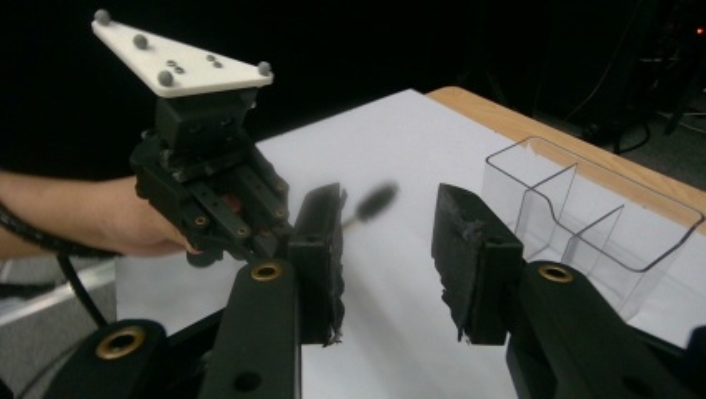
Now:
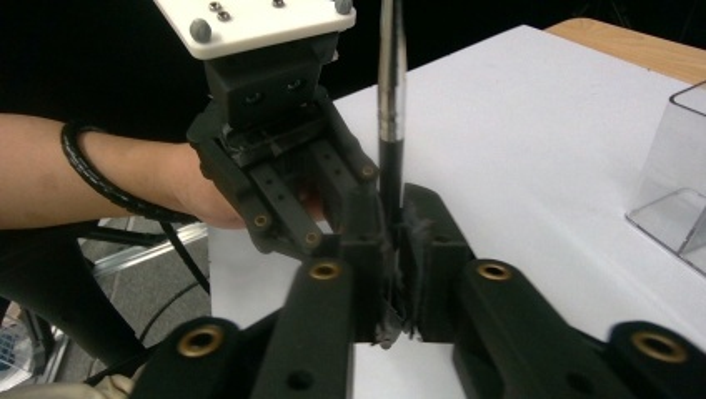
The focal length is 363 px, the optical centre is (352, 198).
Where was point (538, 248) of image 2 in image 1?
[412, 273]
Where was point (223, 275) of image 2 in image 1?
[132, 314]
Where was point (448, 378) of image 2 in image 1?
[340, 384]
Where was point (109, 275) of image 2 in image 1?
out of view
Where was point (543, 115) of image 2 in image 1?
[421, 165]
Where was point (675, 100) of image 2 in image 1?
[489, 161]
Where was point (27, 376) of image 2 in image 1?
out of view
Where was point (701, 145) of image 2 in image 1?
[504, 193]
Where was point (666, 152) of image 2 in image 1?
[489, 197]
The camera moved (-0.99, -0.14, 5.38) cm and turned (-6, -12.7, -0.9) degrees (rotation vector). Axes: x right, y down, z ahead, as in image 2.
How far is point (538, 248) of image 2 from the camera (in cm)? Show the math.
Same point in image 1: (412, 273)
Lens distortion: small
With the camera's turn undone = (412, 273) rotated by (6, 12.7, 0.9) degrees = (497, 239)
Disparity in x = 497 - 538 = -41 px
Pixels from centre = 497 - 352 = 145 px
Depth = (focal length × move right - pixels from centre × move ahead) / disparity = (363 × (-0.99) - 145 × 5.38) / (-41) = (-359.37 - 780.1) / (-41) = -1139.47 / (-41) = 27.8 cm
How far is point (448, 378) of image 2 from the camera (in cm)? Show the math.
Same point in image 1: (340, 384)
Lens distortion: small
With the camera's turn undone = (340, 384) rotated by (6, 12.7, 0.9) degrees = (417, 341)
Disparity in y = 341 - 378 = -37 px
Pixels from centre = 341 - 198 = 143 px
Depth = (focal length × move down - pixels from centre × move ahead) / disparity = (363 × (-0.14) - 143 × 5.38) / (-37) = (-50.82 - 769.34) / (-37) = -820.16 / (-37) = 22.2 cm
